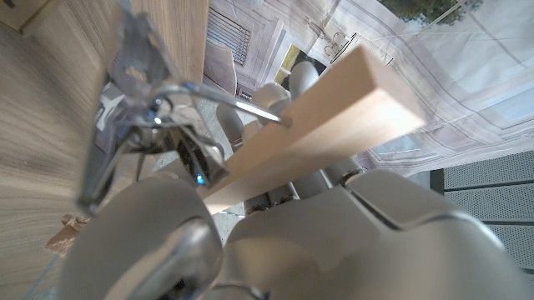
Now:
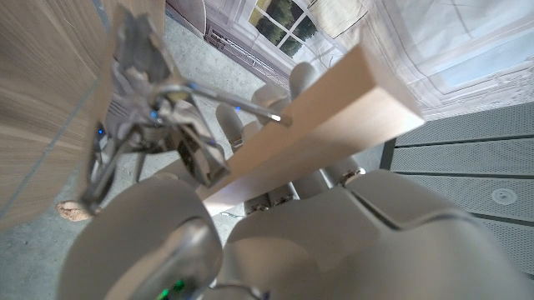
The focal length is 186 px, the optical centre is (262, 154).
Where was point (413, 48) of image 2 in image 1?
[453, 85]
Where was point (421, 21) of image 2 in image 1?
[458, 59]
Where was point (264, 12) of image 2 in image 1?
[289, 72]
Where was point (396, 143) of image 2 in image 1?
[446, 186]
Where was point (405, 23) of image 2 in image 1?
[439, 63]
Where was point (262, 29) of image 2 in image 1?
[287, 86]
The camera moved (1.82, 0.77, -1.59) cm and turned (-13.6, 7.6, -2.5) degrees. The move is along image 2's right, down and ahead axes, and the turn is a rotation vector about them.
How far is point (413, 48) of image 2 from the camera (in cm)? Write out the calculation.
Same point in image 1: (453, 85)
Lens distortion: small, but non-square pixels can throw off triangulation
Depth by eye ≈ 41.6 cm
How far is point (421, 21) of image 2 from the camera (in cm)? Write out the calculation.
Same point in image 1: (458, 59)
Lens distortion: small, but non-square pixels can throw off triangulation
Depth by eye ≈ 36.8 cm
